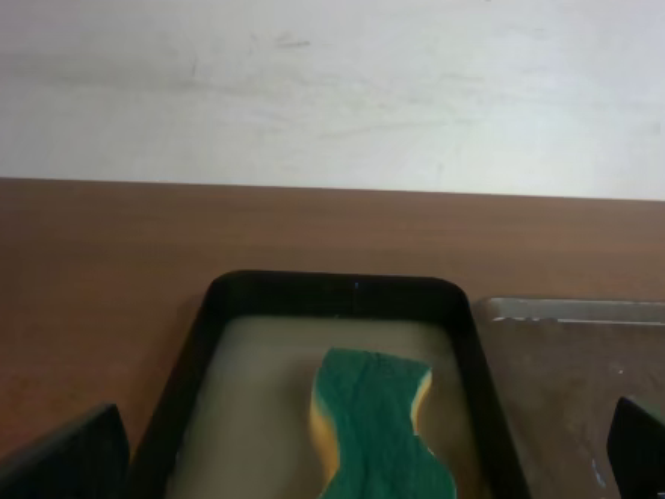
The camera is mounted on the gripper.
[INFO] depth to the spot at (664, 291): 44.4 centimetres
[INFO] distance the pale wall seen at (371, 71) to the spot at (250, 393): 39.5 centimetres
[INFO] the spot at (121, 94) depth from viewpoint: 58.2 centimetres
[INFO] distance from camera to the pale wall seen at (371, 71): 56.2 centimetres
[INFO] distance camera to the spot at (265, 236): 51.8 centimetres
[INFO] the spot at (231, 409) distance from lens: 31.1 centimetres
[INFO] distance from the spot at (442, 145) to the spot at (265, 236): 25.1 centimetres
